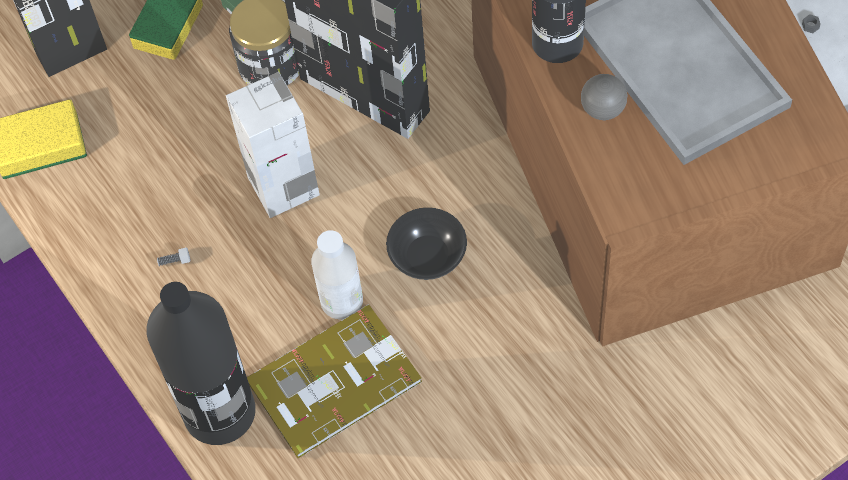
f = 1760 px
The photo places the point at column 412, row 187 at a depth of 2.25 m.
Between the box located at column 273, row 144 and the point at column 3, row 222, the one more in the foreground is the box located at column 273, row 144.
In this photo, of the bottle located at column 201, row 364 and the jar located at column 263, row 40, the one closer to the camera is the bottle.
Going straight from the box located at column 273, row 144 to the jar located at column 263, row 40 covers 0.20 m.
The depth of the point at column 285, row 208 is 2.24 m.
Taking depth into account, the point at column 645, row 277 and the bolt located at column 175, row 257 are 0.60 m apart.
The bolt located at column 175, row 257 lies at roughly 2.20 m from the camera.
